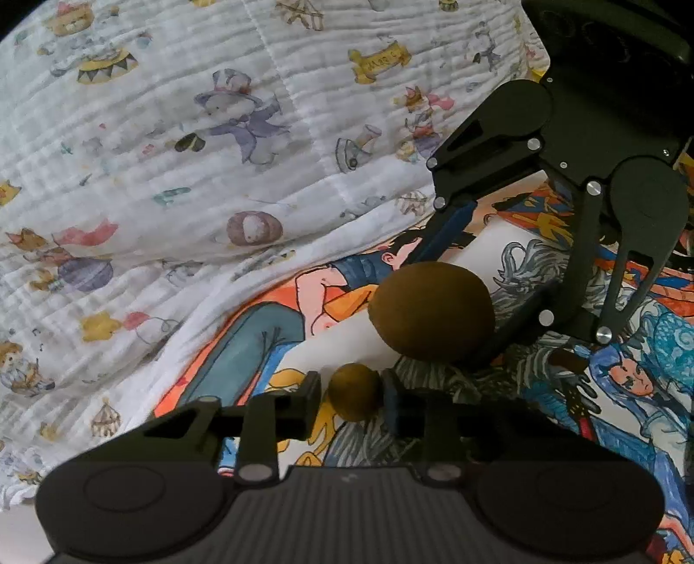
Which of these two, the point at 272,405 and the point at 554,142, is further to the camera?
the point at 554,142

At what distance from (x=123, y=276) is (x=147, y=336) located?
0.05 metres

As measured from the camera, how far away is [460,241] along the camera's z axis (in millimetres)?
250

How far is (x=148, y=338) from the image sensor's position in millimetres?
193

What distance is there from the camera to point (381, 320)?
154 millimetres

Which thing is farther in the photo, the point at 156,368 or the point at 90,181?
the point at 156,368

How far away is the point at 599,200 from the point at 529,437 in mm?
106

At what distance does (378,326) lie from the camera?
0.510 ft

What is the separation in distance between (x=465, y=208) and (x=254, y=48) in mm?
168

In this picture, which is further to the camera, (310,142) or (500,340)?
(310,142)

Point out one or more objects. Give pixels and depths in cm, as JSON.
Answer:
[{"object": "brightly coloured illustrated sheet", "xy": [243, 343], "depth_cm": 19.6}, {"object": "small brown round fruit", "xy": [353, 391], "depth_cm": 14.9}, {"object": "larger brown round fruit", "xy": [431, 310], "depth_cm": 14.3}]

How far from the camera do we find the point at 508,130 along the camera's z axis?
13.8cm

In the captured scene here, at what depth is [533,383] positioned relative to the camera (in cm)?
14.4

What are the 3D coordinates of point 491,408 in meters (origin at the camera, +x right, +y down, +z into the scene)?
(0.045, 0.034, 0.091)

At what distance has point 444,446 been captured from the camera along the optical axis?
0.07 meters

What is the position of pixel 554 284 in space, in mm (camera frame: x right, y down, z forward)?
(89, -7, 121)

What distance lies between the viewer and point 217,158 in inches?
6.97

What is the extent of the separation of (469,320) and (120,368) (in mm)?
229
